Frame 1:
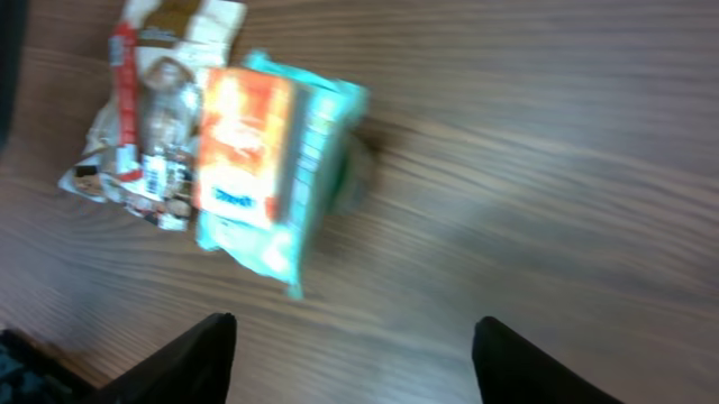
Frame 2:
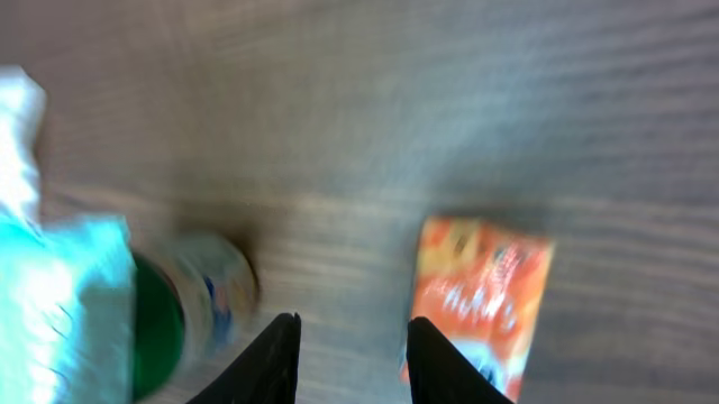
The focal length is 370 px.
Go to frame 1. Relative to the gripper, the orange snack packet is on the left.
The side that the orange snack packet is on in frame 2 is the right.
